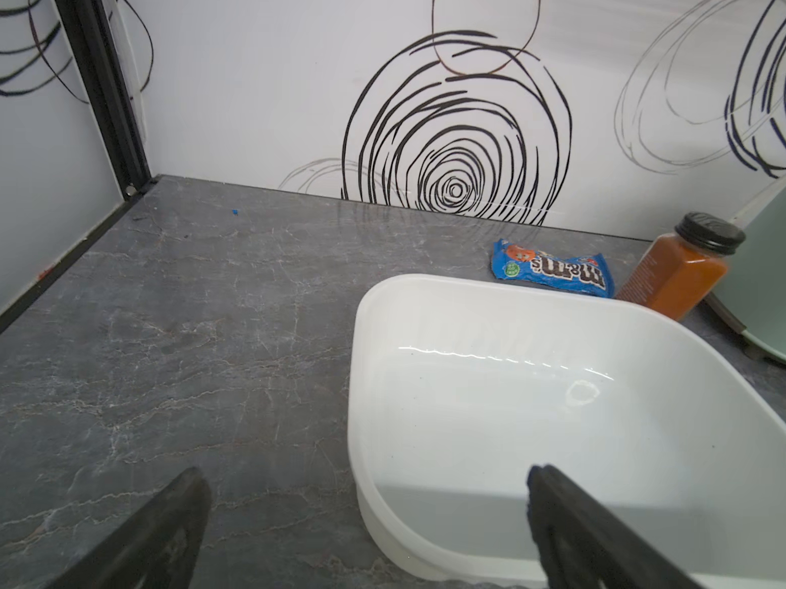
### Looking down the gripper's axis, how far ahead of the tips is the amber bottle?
0.198 meters

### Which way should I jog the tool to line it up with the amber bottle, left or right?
Right

